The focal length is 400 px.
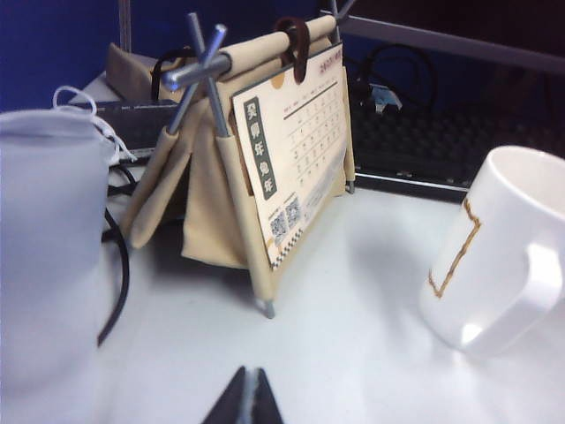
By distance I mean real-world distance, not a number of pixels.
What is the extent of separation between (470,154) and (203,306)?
33.7 centimetres

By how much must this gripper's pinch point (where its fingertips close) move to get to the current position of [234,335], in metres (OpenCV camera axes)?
(-0.025, 0.038, 0.155)

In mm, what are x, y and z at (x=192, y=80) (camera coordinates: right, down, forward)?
(-43, -59, 180)

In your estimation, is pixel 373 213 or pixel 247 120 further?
pixel 373 213

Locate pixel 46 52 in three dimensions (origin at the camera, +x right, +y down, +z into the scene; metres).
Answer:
(-0.235, -0.155, 0.388)

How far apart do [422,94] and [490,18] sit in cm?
20.1

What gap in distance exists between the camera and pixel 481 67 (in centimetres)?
54.2

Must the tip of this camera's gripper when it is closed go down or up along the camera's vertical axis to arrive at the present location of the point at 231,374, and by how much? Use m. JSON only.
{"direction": "down", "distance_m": 0.054}

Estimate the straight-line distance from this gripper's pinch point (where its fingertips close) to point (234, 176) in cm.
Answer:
13.4

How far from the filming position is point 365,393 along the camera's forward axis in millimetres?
238

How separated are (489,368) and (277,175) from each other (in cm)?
19.2

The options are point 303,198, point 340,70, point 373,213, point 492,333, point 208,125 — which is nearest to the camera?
point 208,125

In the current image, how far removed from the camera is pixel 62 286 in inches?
9.32

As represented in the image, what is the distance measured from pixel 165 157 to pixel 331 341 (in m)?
0.15

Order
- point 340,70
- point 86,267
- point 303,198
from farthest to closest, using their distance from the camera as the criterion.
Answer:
1. point 340,70
2. point 303,198
3. point 86,267

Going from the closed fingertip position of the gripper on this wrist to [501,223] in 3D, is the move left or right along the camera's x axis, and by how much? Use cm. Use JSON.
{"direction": "right", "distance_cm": 12.6}

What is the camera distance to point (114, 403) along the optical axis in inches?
8.06

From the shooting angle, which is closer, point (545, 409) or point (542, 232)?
point (542, 232)

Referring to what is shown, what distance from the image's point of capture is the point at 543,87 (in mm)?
522

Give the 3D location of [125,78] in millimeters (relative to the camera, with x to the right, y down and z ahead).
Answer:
(-187, -154, 460)

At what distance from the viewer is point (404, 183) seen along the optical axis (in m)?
0.41

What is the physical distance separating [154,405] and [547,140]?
51.7 centimetres

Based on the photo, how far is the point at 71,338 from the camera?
0.22 meters

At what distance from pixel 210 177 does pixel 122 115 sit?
0.18 m

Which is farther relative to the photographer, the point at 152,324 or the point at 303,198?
the point at 303,198

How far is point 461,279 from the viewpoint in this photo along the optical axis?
0.832 feet

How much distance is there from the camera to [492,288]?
237mm
